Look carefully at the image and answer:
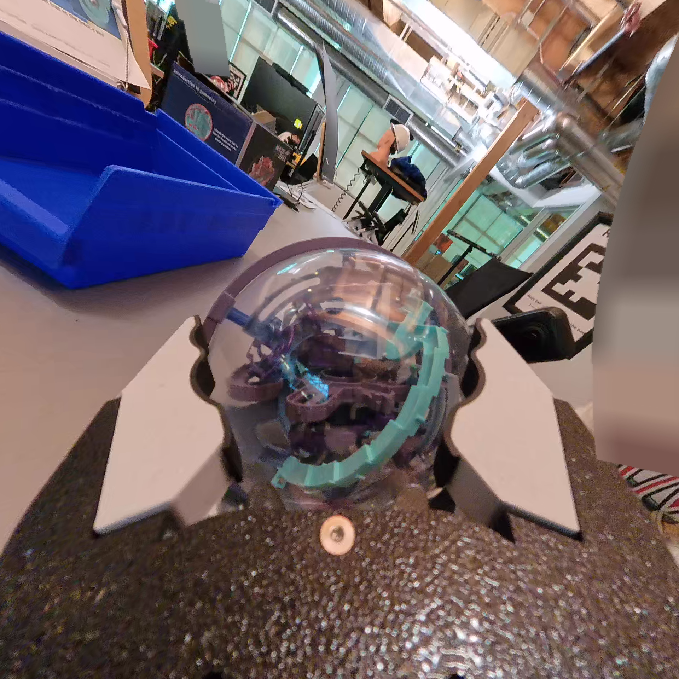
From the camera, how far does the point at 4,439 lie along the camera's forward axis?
0.13 metres

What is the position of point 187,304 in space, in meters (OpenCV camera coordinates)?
(-0.149, -0.034, 0.279)

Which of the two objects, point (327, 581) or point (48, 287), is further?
point (48, 287)

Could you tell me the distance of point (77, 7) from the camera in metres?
0.30

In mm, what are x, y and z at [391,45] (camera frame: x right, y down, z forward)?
(830, -4717, 4564)

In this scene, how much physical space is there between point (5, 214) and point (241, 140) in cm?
41.5

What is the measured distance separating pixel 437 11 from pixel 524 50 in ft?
2.99

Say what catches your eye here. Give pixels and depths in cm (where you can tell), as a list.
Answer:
- clear plastic maze ball (330, 371)
- blue plastic bin (121, 205): 19.1 cm

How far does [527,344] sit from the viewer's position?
0.25 m

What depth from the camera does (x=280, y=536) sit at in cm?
5.0

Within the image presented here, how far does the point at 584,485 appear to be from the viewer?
6.2cm

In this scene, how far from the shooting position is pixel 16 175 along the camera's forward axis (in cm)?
27.3

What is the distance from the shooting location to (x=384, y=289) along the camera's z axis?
13.8 cm

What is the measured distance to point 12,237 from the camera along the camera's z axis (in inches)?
7.21

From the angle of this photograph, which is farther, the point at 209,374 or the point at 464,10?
the point at 464,10

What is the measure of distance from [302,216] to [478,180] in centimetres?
356.3

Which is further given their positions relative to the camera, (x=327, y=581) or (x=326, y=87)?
(x=326, y=87)

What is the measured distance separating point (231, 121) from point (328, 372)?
0.55 meters
